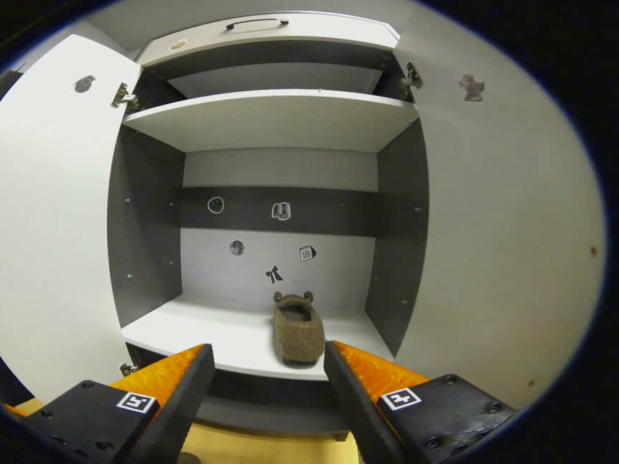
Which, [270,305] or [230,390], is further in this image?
[270,305]

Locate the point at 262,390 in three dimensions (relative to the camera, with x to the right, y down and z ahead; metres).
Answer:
(-0.086, 0.402, 0.382)

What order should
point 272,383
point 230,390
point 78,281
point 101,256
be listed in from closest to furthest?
point 78,281 → point 101,256 → point 230,390 → point 272,383

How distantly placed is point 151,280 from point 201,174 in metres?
0.322

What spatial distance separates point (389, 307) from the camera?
391 millimetres

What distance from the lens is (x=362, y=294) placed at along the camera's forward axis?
53.1 centimetres

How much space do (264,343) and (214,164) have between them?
48.3 centimetres

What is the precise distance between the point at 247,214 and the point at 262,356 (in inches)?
14.08

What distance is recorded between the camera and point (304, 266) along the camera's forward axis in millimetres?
527

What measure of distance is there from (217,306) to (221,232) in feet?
0.674

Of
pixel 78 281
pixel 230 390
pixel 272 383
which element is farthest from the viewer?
pixel 272 383

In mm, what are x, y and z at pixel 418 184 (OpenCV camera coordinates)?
(174, -84, 322)

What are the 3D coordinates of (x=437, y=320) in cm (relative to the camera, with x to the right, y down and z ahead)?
(14.6, 10.3, 20.3)

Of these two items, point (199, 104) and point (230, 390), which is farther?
point (230, 390)

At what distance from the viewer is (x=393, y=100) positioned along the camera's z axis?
0.291 m

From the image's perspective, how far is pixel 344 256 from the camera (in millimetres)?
529

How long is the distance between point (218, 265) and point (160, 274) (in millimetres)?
149

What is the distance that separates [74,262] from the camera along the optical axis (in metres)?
0.188

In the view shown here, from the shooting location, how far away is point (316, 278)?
0.529 meters

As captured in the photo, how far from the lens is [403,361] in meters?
0.239

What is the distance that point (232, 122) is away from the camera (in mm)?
372

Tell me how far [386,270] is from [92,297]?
0.540 m

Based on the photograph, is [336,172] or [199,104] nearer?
[199,104]
